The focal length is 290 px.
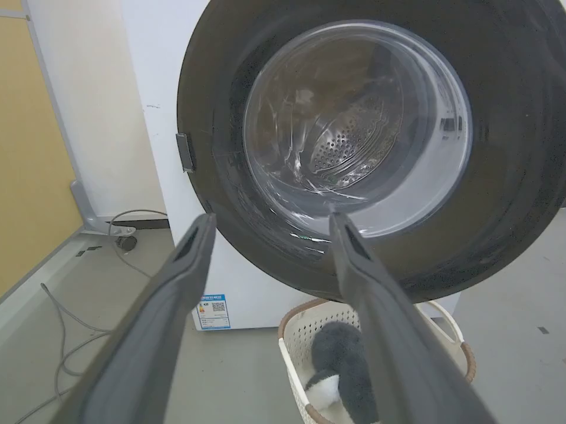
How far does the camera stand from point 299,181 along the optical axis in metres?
0.543

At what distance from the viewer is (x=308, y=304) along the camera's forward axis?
1.873 ft

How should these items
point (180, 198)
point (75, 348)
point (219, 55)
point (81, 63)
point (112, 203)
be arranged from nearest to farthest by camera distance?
point (219, 55) → point (180, 198) → point (75, 348) → point (81, 63) → point (112, 203)

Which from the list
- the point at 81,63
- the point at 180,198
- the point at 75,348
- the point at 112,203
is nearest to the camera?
the point at 180,198

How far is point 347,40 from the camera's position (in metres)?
0.405

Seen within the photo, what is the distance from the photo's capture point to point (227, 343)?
0.685 m

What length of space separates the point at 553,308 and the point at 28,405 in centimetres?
123.8

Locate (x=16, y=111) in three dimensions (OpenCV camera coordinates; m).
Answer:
(-0.748, -0.282, 0.765)

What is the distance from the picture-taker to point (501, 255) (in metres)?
0.356

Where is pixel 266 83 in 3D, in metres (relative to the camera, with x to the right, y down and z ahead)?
(-0.025, -0.195, 0.433)

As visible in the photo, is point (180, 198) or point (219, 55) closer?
point (219, 55)

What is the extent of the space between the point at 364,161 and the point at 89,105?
3.015 ft

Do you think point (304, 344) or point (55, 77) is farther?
point (55, 77)

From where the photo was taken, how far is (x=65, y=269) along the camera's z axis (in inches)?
37.74

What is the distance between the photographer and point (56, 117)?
90.8 cm

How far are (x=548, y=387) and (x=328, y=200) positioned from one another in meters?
0.575

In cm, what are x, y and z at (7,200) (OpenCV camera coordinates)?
(-75.1, -3.1, 75.0)

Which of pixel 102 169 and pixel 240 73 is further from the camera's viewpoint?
pixel 102 169

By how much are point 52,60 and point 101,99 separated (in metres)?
0.176

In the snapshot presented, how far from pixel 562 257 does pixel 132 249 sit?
4.699 ft

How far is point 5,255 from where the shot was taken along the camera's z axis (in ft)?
2.440

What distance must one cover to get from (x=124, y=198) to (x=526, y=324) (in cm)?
130.7

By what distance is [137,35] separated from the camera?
15.21 inches
